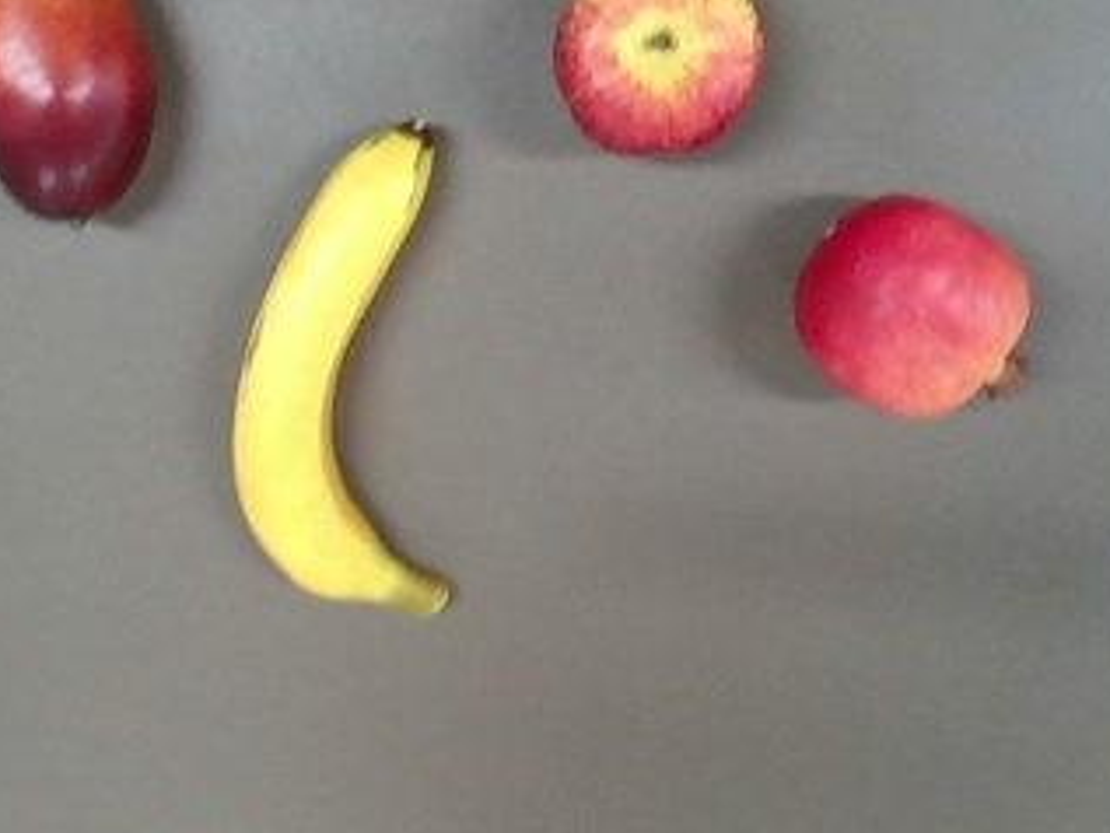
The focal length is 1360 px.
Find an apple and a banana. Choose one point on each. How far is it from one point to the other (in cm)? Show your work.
Apple: at (663, 43), depth ~ 44.0 cm
Banana: at (313, 530), depth ~ 51.9 cm
Difference across the image ~ 20.4 cm
Depth difference = 51.9 - 44.0 = 7.9 cm
Distance = sqrt(difference across the image**2 + depth difference**2) = sqrt(20.4**2 + 7.9**2) = 21.9 cm
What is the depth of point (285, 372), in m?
0.50
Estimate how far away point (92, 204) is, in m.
0.49
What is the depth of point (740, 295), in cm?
52.2
